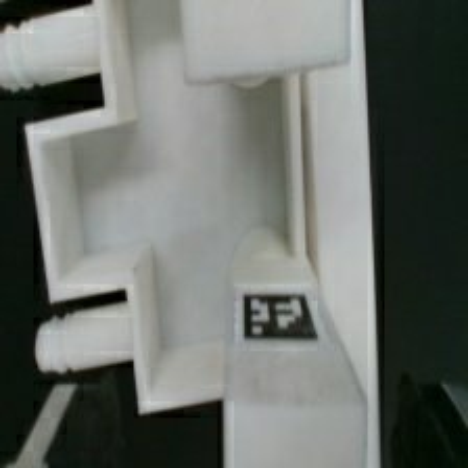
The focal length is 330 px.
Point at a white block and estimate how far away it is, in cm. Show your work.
Pixel: (226, 40)
Edges: (184, 40), (347, 40)
Size in the image = 347 - 184 = 163 px
Actual size ≈ 3.0 cm
Depth = focal length × actual size / size in the image = 330 × 3.0 / 163 = 6.1 cm
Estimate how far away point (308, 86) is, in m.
0.121
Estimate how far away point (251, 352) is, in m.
0.087
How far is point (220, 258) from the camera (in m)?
0.157
